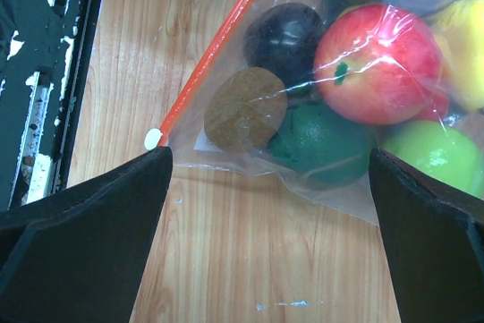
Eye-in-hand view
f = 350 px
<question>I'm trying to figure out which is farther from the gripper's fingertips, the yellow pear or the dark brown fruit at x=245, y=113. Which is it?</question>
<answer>yellow pear</answer>
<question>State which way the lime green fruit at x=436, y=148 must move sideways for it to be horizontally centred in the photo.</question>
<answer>left</answer>
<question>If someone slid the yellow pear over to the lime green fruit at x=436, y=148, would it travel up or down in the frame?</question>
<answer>down</answer>
